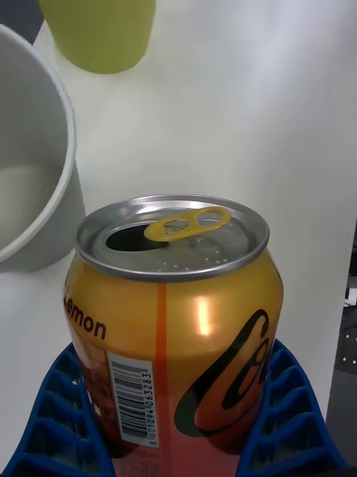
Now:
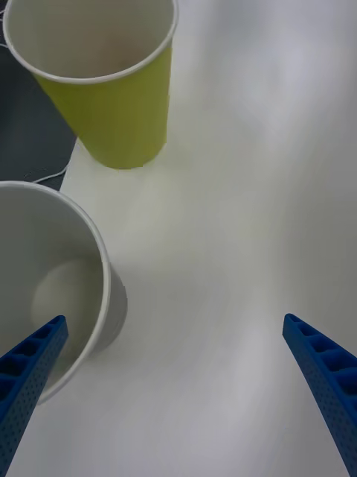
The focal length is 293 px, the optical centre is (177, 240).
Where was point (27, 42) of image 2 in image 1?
out of view
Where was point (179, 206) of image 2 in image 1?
[151, 125]
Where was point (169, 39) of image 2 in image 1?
out of view
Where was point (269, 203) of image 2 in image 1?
[245, 137]
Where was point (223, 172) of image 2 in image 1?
[202, 97]
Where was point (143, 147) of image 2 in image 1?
[118, 47]
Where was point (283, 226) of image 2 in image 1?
[256, 163]
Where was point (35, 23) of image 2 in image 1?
out of view
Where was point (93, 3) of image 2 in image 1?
out of view
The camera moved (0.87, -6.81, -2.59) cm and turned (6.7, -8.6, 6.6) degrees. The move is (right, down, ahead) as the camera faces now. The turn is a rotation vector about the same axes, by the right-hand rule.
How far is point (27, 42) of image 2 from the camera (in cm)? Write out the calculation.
In image 1: out of view, so can't triangulate
Depth by eye ≈ 37.1 cm
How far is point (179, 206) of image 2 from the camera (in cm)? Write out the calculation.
In image 1: (151, 125)
Lens distortion: small
Corrected for the turn = (151, 125) rotated by (-6.7, 8.6, -6.6) degrees = (185, 164)
Parallax in y = 164 - 206 = -42 px
Pixels from centre = 164 - 240 = -76 px
Depth = (focal length · move down - pixels from centre · move ahead) / parallax = (293 · (-6.81) - (-76) · (-2.59)) / (-42) = (-1995.33 - 196.84) / (-42) = -2192.17 / (-42) = 52.2 cm
